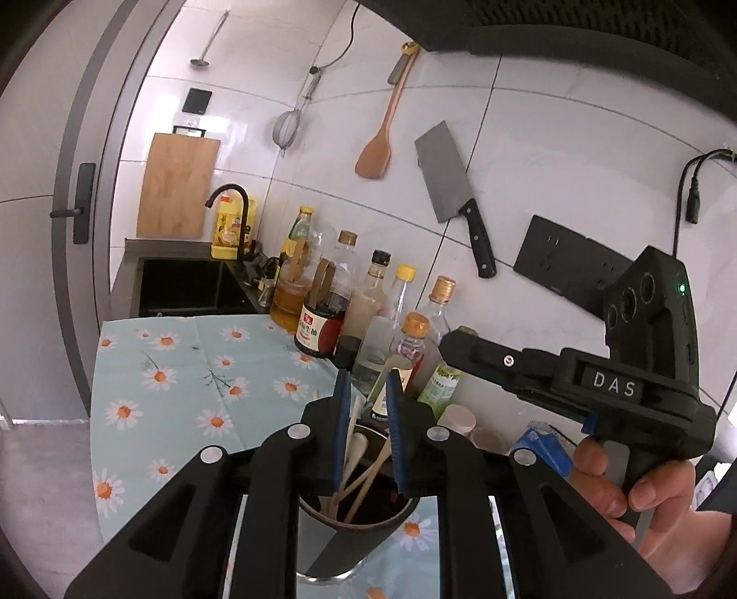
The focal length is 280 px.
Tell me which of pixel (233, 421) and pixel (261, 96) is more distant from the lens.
pixel (261, 96)
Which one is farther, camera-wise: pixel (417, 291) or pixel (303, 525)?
pixel (417, 291)
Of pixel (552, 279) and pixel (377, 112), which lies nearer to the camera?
pixel (552, 279)
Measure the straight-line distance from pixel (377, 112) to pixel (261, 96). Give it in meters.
0.533
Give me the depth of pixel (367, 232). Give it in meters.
0.593
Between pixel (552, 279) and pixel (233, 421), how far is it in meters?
0.491
